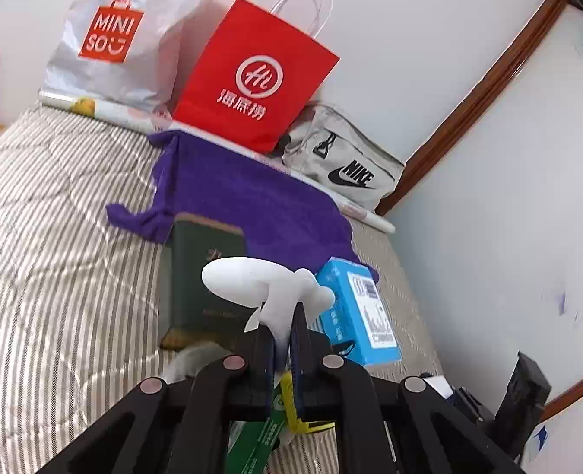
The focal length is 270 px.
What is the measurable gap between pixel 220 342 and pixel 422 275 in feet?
2.394

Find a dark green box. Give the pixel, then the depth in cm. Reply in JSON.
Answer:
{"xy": [189, 288], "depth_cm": 19.6}

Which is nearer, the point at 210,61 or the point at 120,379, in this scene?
the point at 120,379

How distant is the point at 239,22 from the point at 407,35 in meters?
0.441

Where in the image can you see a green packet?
(255, 453)

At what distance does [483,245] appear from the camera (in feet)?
2.031

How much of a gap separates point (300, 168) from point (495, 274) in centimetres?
61.1

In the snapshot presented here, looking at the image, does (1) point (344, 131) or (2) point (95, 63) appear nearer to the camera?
(2) point (95, 63)

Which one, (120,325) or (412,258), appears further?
(412,258)

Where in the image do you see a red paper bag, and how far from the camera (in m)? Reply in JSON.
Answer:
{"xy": [255, 81], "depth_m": 0.421}

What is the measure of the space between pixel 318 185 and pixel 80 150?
0.450 m

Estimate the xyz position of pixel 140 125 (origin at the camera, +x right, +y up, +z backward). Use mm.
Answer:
(-239, 180, -349)

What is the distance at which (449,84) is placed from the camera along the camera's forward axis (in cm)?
61.1

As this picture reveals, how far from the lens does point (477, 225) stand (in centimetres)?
64.2

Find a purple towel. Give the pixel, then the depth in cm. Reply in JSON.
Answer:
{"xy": [250, 198], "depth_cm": 43.2}

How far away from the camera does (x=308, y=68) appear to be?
42.3 cm

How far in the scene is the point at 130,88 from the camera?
1.039ft

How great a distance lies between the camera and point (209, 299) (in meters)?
0.200

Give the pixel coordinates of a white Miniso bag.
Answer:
(121,33)

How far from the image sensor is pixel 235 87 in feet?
1.384

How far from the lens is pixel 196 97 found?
0.420 meters

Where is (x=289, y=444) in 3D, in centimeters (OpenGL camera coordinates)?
(0.1, -21.0, -20.9)
